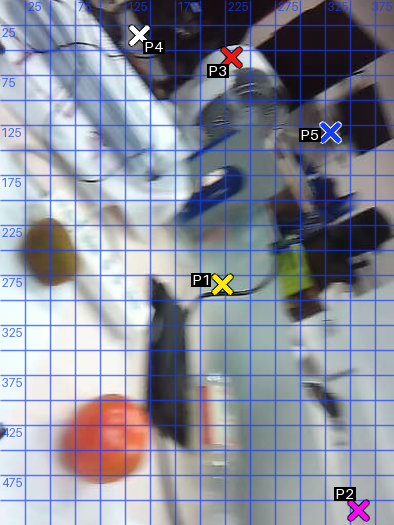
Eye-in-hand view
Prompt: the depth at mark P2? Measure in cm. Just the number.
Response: 61.2

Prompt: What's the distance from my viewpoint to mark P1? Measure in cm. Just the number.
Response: 86.3

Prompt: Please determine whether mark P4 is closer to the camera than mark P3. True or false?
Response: False

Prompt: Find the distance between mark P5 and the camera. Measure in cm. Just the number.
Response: 397.0

